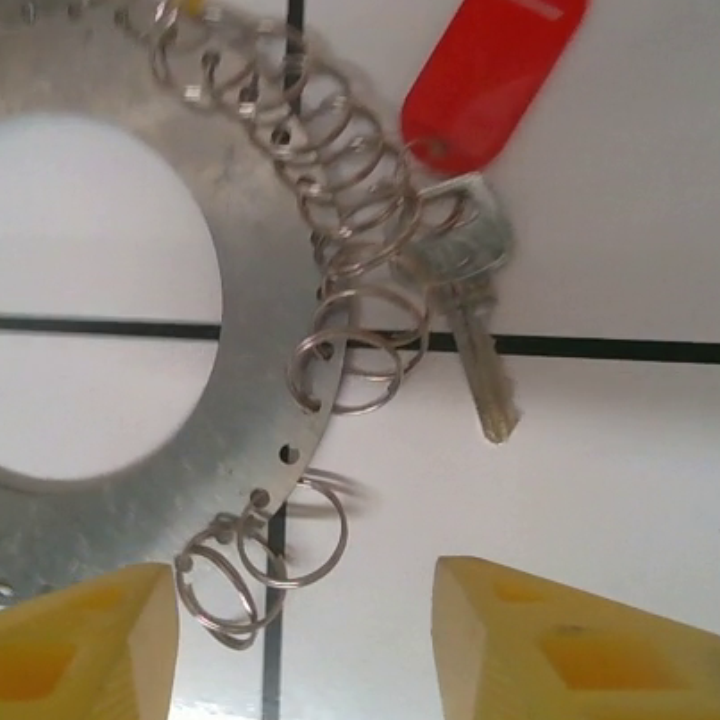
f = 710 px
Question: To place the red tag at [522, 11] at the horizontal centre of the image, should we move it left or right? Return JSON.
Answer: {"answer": "left"}

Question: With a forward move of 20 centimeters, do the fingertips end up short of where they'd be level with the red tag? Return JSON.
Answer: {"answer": false}

